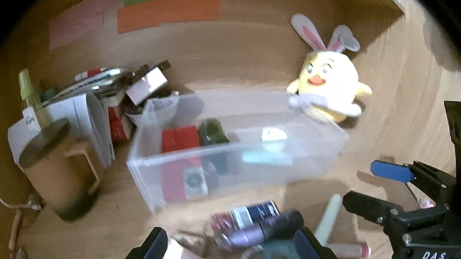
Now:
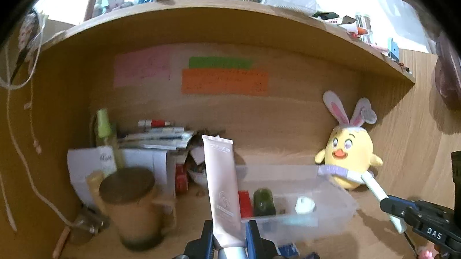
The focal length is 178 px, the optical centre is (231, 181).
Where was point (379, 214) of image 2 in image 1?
[372, 155]
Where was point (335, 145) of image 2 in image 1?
[309, 71]
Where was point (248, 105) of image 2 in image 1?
[196, 32]
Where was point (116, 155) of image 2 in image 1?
[39, 114]
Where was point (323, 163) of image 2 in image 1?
[297, 92]
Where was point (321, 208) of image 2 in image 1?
[296, 144]
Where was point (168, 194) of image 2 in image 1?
[97, 143]
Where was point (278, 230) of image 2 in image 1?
[228, 169]
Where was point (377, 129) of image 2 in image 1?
[362, 59]
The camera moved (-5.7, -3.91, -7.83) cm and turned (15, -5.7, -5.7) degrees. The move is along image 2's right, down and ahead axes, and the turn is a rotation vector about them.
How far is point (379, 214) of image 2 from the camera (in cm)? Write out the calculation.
Same point in image 1: (372, 155)
Lens distortion: too large to triangulate
Depth ≈ 34.5 cm
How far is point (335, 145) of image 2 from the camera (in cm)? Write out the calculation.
Same point in image 1: (309, 71)
Lens distortion: too large to triangulate
Depth ≈ 42.0 cm
